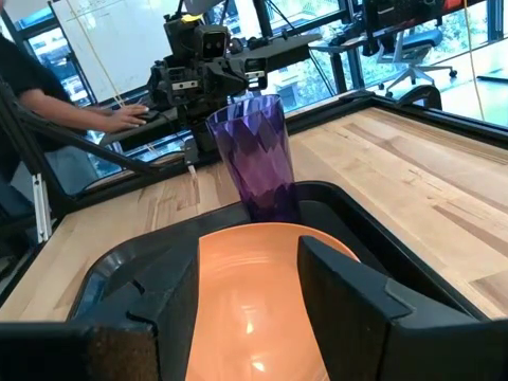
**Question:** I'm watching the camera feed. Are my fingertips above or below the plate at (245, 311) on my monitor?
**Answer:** Above.

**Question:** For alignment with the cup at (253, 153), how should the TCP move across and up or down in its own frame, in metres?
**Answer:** Right 0.025 m / down 0.040 m.

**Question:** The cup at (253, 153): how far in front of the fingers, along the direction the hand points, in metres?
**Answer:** Roughly 0.274 m.

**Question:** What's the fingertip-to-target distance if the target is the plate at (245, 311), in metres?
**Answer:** Roughly 0.242 m.

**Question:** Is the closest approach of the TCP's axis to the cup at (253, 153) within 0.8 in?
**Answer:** No.

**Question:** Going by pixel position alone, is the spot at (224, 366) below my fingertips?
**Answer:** Yes.

